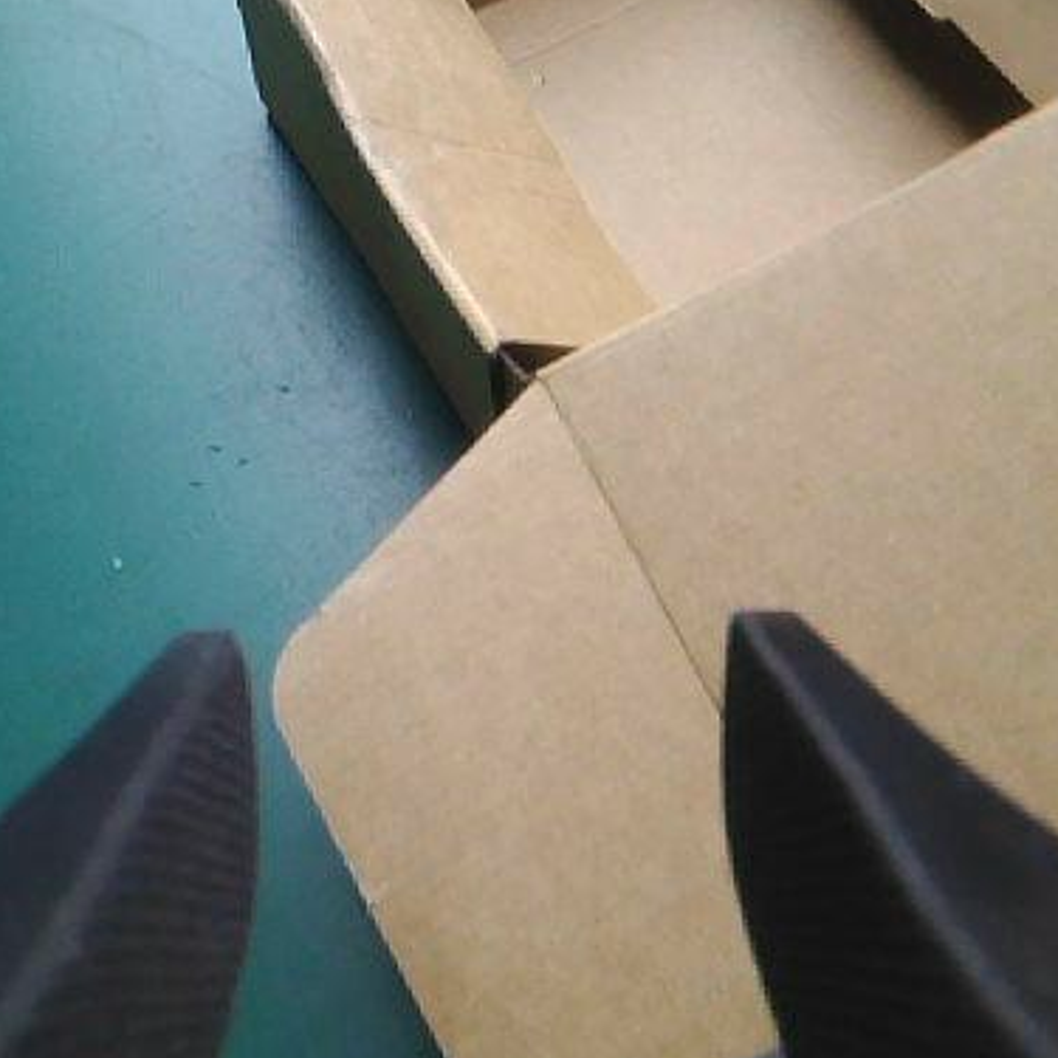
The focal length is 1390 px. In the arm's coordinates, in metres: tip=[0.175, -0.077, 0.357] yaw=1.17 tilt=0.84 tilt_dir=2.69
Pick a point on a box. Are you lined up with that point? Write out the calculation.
Box: at (591, 46)
Going straight down, the gripper lands at: (425, 974)
Error right in the picture ≈ 0.065 m
Error up in the picture ≈ 0.319 m
Picture right, in the arm's axes = (cos(yaw), sin(yaw)) = (cos(1.17), sin(1.17)) = (0.390, 0.921)
Picture up, in the arm's axes = (-sin(yaw), cos(yaw)) = (-0.921, 0.390)
Move = error right × picture right + error up × picture up = 0.065 × (0.390, 0.921) + 0.319 × (-0.921, 0.390) = (-0.268, 0.184) m
New position = tip + move = (0.175, -0.077) + (-0.268, 0.184) = (-0.093, 0.107) m
Distance to move = √((-0.268)² + 0.184²) = 0.325 m
Lined up (within 0.02 m)? 0.325 ≥ 0.02, so no
